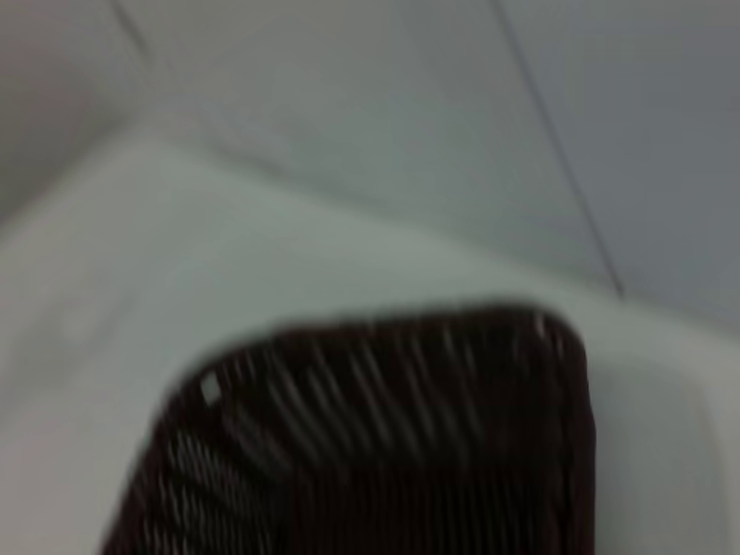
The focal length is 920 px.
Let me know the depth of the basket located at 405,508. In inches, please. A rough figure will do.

20 inches

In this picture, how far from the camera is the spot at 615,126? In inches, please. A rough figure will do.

17 inches

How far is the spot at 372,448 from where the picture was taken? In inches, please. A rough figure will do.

21 inches

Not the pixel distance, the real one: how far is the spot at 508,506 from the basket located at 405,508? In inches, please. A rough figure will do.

2 inches

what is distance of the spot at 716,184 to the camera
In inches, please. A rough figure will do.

16 inches

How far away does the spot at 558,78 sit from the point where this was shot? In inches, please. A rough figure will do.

17 inches

